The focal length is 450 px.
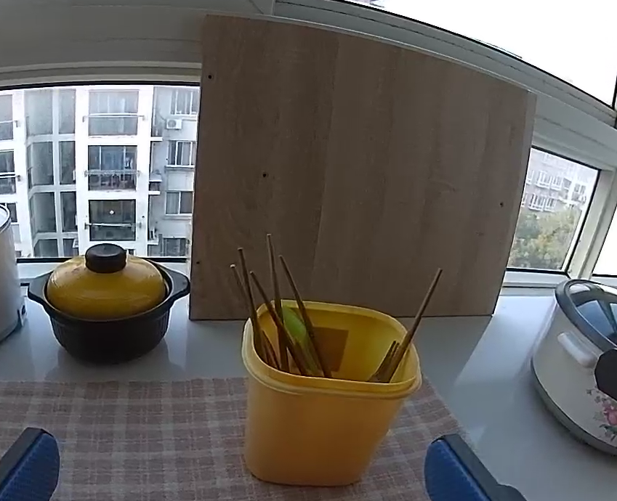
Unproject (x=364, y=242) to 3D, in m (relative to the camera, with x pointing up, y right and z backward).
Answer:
(0.013, 0.082, -0.651)

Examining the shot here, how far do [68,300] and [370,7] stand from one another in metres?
0.600

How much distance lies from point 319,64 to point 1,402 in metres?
0.557

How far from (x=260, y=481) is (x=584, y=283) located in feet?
1.877

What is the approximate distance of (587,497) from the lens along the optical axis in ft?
1.322

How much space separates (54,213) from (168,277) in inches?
9.57

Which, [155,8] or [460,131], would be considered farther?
[460,131]

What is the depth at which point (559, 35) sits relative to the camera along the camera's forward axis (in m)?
0.763

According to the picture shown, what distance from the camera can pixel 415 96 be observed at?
60.9 centimetres

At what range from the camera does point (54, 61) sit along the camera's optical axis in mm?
465

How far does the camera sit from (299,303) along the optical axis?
0.406 meters

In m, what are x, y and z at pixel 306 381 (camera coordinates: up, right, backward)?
(-0.093, 0.000, -0.311)

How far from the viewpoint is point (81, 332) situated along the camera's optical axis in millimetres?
436

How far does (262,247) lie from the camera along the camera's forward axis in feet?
1.977

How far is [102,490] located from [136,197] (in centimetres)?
45.1

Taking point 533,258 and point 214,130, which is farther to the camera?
point 533,258

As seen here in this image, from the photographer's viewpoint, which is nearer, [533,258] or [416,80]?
[416,80]

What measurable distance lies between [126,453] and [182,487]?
0.219 ft

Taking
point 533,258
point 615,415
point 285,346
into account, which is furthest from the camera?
point 533,258

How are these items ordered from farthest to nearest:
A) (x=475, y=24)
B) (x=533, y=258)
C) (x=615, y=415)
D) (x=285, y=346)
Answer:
(x=533, y=258)
(x=475, y=24)
(x=615, y=415)
(x=285, y=346)

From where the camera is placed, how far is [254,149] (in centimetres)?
56.0

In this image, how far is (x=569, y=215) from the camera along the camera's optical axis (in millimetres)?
972

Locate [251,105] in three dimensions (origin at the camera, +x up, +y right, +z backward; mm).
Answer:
(184, -66, -541)
